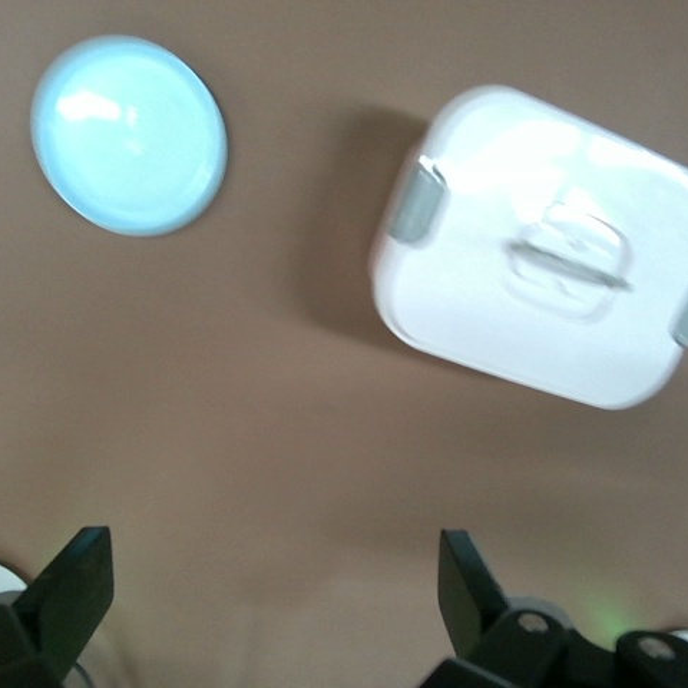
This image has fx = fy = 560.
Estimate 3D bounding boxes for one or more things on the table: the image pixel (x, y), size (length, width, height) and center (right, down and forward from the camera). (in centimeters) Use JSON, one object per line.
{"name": "light blue plate", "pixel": [126, 134], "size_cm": [19.2, 18.2, 1.7], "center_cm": [-21.9, -21.1, 56.4]}

